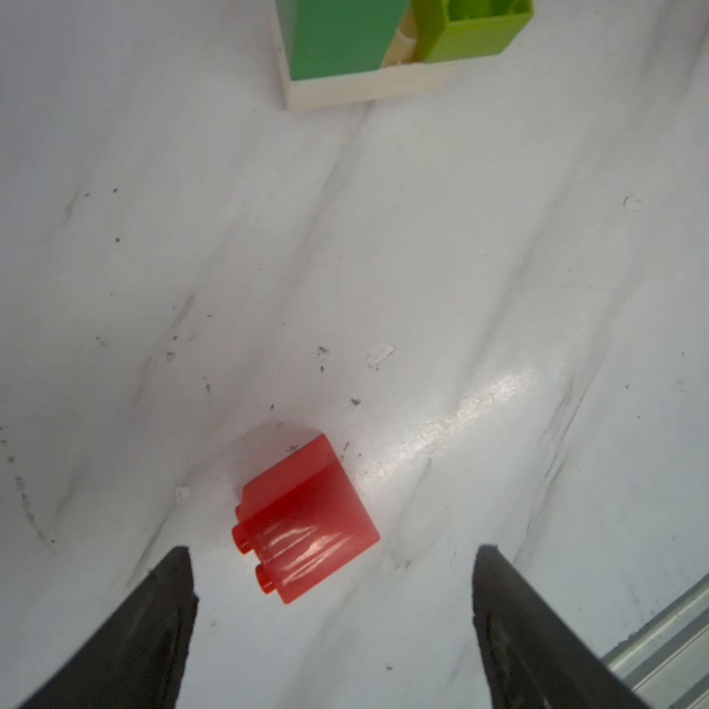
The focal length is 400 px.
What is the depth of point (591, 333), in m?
0.182
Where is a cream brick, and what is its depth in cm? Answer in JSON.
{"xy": [362, 93], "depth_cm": 14.9}
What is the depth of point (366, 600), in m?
0.169
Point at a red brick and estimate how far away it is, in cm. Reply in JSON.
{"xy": [303, 521], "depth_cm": 13.0}
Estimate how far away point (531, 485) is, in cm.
18.1
